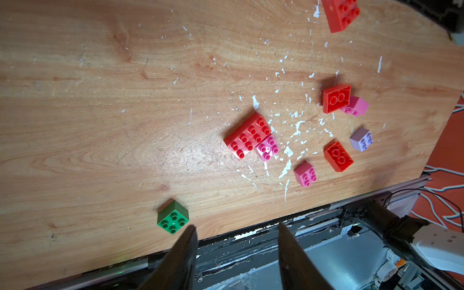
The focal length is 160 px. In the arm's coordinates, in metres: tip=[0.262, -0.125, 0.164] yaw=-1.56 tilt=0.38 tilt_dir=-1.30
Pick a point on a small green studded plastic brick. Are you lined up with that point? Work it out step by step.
Small green studded plastic brick: at (173, 216)
Going straight down, the gripper lands at: (195, 140)
Gap right in the image ≈ -0.042 m
Gap up in the image ≈ -0.094 m
Image right, in the arm's axes = (cos(yaw), sin(yaw)) = (cos(-1.56), sin(-1.56)) = (0.011, -1.000)
Image up, in the arm's axes = (-sin(yaw), cos(yaw)) = (1.000, 0.011)
Move = gap right · image right + gap up · image up = -0.042 · (0.011, -1.000) + (-0.094) · (1.000, 0.011) = (-0.094, 0.041) m
Goal = tip + move = (0.262, -0.125) + (-0.094, 0.041) = (0.168, -0.084) m
Distance to move = √((-0.094)² + 0.041²) = 0.103 m
Lined up (within 0.02 m)? 0.103 ≥ 0.02, so no
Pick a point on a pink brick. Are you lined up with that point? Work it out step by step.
Pink brick: at (305, 173)
Going straight down, the gripper lands at: (195, 140)
Gap right in the image ≈ 0.187 m
Gap up in the image ≈ -0.079 m
Image right, in the arm's axes = (cos(yaw), sin(yaw)) = (cos(-1.56), sin(-1.56)) = (0.011, -1.000)
Image up, in the arm's axes = (-sin(yaw), cos(yaw)) = (1.000, 0.011)
Move = gap right · image right + gap up · image up = 0.187 · (0.011, -1.000) + (-0.079) · (1.000, 0.011) = (-0.077, -0.188) m
Goal = tip + move = (0.262, -0.125) + (-0.077, -0.188) = (0.185, -0.313) m
Distance to move = √((-0.077)² + (-0.188)²) = 0.203 m
Lined up (within 0.02 m)? 0.203 ≥ 0.02, so no
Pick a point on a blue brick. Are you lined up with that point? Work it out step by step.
Blue brick: at (361, 138)
Going straight down, the gripper lands at: (195, 140)
Gap right in the image ≈ 0.317 m
Gap up in the image ≈ -0.031 m
Image right, in the arm's axes = (cos(yaw), sin(yaw)) = (cos(-1.56), sin(-1.56)) = (0.011, -1.000)
Image up, in the arm's axes = (-sin(yaw), cos(yaw)) = (1.000, 0.011)
Move = gap right · image right + gap up · image up = 0.317 · (0.011, -1.000) + (-0.031) · (1.000, 0.011) = (-0.028, -0.317) m
Goal = tip + move = (0.262, -0.125) + (-0.028, -0.317) = (0.234, -0.442) m
Distance to move = √((-0.028)² + (-0.317)²) = 0.318 m
Lined up (within 0.02 m)? 0.318 ≥ 0.02, so no
